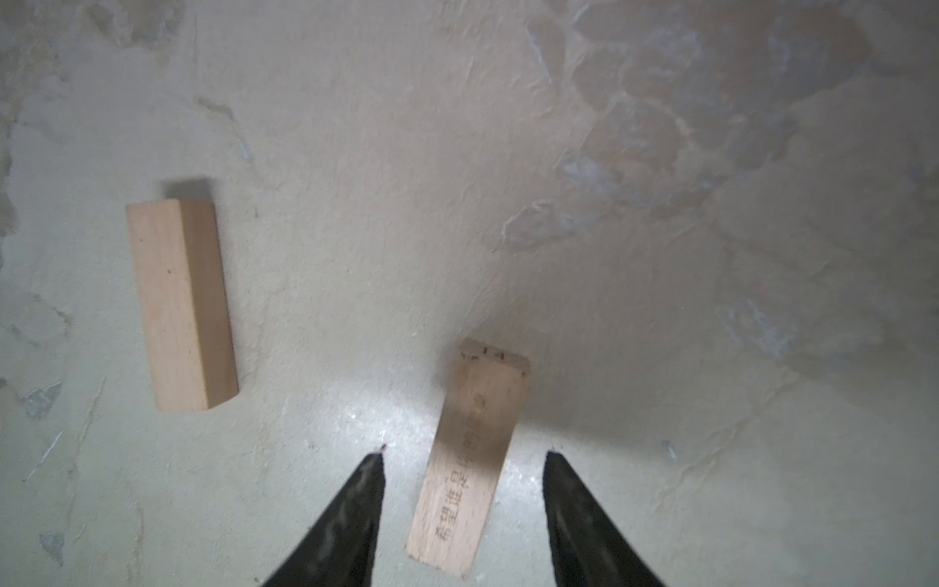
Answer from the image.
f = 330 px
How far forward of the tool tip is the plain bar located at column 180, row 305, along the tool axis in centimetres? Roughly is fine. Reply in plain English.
That'd be 5cm.
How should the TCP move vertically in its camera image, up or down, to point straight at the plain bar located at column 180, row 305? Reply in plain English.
Up, in the image.
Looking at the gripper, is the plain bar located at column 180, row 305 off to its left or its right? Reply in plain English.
For the plain bar located at column 180, row 305, it's left.
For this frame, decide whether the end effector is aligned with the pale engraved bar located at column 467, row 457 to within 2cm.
yes
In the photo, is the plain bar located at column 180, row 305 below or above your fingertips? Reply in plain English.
The plain bar located at column 180, row 305 appears above the fingertips in the photo.
